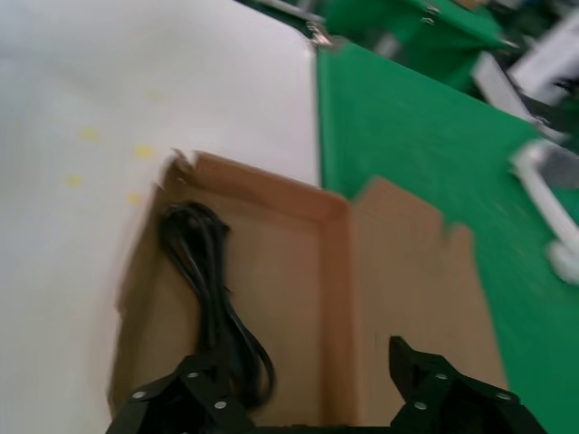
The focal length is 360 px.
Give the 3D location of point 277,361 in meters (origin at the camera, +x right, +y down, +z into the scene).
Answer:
(-0.013, 0.130, 0.323)

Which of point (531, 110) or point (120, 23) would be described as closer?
point (120, 23)

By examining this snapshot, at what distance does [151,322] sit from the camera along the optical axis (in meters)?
0.29

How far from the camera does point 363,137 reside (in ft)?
1.72

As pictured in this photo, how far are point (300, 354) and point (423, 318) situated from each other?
0.14 meters

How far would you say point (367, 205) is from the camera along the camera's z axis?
1.301 ft

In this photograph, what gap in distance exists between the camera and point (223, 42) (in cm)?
51.8

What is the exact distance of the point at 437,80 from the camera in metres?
1.22

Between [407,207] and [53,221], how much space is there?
369 millimetres

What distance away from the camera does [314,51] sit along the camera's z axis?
61.4 cm

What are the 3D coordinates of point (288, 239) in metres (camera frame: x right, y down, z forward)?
(-0.003, 0.022, 0.394)

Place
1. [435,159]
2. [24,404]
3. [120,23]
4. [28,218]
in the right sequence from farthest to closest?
[435,159], [120,23], [28,218], [24,404]

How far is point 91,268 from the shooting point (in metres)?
0.30

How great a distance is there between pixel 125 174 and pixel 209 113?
0.455 ft

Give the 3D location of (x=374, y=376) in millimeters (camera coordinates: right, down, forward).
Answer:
(73, 137, 306)

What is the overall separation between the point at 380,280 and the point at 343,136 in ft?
0.75

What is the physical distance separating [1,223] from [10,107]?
0.12 metres

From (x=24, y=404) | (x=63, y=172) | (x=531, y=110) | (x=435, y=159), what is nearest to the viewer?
(x=24, y=404)

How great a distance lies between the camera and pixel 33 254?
28.5cm

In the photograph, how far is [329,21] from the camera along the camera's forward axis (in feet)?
3.58

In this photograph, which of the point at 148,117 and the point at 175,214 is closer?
the point at 175,214

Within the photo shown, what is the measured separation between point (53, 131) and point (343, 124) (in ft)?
1.18

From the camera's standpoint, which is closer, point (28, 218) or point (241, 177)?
point (28, 218)
